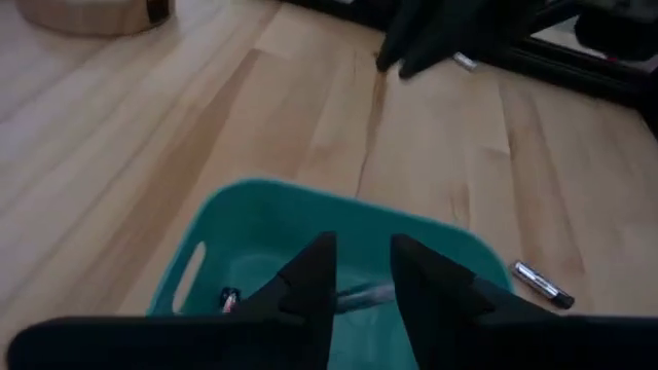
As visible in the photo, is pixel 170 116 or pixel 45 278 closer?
pixel 45 278

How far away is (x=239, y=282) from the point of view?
194mm

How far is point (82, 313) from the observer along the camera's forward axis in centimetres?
17.3

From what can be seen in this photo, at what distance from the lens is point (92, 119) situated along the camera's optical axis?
0.249m

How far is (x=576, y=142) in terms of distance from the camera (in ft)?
1.164

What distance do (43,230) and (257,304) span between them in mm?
206

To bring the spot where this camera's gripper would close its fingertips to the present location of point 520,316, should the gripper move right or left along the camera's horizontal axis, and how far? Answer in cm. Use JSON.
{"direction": "right", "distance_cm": 2.2}

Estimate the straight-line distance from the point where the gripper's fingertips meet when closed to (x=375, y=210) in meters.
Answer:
0.069

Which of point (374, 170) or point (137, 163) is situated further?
point (374, 170)

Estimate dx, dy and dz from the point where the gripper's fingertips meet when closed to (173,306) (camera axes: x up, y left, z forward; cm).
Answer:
(-3.2, 7.9, 3.4)

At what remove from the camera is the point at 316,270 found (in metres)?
0.076

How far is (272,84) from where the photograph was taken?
0.315m

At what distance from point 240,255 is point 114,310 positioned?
0.230 feet

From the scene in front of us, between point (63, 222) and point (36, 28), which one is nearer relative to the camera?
point (63, 222)

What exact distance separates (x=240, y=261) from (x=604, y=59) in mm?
522

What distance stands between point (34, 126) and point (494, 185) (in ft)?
1.186

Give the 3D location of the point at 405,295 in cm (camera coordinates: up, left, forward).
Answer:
(-2.9, -2.0, 9.0)

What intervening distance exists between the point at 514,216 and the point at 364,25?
0.959 feet

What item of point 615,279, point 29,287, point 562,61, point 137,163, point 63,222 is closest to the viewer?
point 29,287

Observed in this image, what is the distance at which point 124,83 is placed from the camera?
0.915 feet

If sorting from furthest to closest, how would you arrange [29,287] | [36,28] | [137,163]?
1. [36,28]
2. [137,163]
3. [29,287]

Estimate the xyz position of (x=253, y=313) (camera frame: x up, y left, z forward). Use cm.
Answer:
(-2.1, 1.3, 5.6)

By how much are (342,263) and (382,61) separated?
121 mm

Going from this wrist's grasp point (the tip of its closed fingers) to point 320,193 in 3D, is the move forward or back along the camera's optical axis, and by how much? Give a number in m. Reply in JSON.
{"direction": "forward", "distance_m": 0.065}

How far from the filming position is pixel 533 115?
371 millimetres

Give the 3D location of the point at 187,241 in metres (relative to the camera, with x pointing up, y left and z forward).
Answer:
(-0.023, 0.063, 0.145)

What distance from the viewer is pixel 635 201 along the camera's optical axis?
0.315 meters
